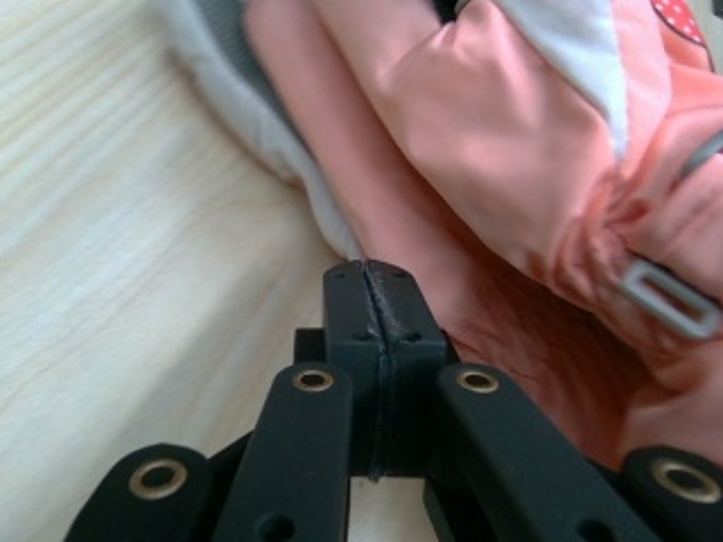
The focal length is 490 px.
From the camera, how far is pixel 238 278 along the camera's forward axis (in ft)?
0.443

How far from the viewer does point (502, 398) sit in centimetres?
7.0

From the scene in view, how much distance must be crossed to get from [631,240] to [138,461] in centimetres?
9.9

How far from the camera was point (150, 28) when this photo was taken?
16.4cm

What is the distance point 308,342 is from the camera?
0.092 meters

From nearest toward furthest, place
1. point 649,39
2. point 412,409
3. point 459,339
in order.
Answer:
1. point 412,409
2. point 649,39
3. point 459,339

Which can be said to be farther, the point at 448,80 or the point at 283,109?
the point at 283,109

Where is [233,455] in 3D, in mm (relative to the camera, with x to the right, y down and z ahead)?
(-18, 25, 66)

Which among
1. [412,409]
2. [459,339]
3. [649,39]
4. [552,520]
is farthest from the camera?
[459,339]

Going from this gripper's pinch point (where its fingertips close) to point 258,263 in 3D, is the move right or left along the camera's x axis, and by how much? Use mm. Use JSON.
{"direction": "left", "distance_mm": 30}

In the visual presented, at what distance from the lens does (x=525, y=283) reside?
144 mm

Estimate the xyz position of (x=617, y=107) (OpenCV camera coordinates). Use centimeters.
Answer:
(4.8, -3.1, 9.5)

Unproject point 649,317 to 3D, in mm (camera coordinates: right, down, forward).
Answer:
(55, 9, 98)

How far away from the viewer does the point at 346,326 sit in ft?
0.276

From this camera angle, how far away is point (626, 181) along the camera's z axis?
4.28 inches

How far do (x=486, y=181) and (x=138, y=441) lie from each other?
9.5 cm

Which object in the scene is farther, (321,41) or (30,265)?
(321,41)

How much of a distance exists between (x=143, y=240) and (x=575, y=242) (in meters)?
0.110

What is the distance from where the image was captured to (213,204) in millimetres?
143

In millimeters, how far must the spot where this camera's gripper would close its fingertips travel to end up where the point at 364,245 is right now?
27

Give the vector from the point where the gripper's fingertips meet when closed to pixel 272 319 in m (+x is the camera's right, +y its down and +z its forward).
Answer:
(-0.025, 0.006, 0.020)

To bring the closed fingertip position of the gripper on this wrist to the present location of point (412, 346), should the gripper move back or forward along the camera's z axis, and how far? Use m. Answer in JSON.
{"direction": "back", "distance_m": 0.034}

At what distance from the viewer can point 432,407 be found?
0.077 metres

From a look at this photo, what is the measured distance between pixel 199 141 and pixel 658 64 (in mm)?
120

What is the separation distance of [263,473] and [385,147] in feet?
0.336

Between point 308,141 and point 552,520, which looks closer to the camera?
point 552,520

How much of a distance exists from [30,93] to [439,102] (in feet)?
0.392
